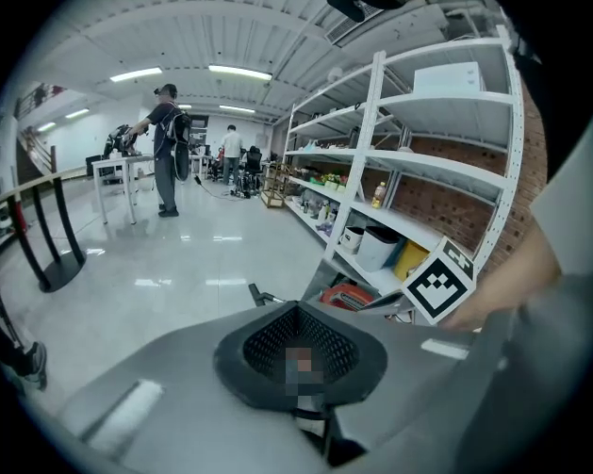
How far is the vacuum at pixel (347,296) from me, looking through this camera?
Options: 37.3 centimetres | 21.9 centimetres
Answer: 37.3 centimetres
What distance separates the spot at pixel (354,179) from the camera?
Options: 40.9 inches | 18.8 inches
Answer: 40.9 inches
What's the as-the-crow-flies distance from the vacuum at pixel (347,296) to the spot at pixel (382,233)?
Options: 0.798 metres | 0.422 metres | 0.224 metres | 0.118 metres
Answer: 0.798 metres
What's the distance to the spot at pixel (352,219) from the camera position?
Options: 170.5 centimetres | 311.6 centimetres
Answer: 170.5 centimetres
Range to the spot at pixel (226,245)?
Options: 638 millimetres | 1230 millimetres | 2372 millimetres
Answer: 1230 millimetres
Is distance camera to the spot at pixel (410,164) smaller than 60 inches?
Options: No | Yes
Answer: Yes
